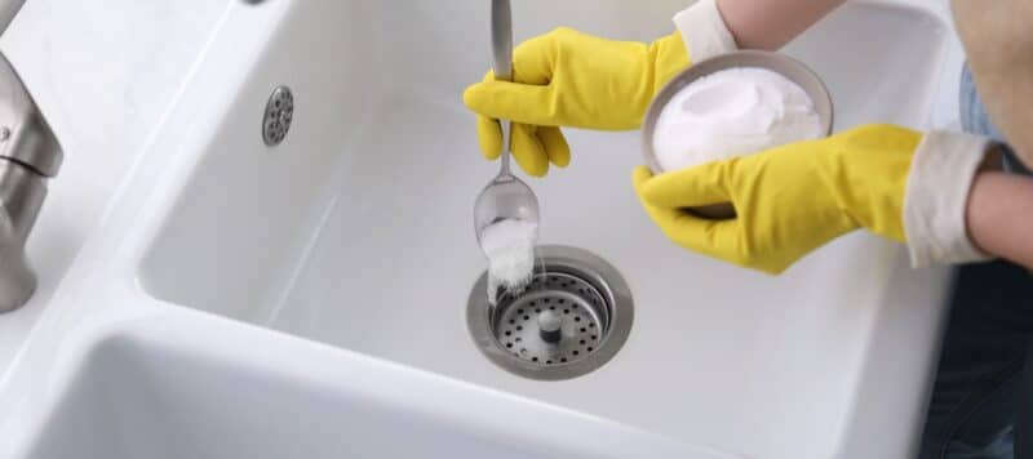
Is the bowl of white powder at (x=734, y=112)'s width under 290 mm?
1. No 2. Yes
2
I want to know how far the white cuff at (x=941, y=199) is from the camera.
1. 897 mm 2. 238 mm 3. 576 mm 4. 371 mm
1
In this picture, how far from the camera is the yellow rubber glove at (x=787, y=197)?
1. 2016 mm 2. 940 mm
2
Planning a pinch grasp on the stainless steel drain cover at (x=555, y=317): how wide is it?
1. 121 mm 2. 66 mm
1
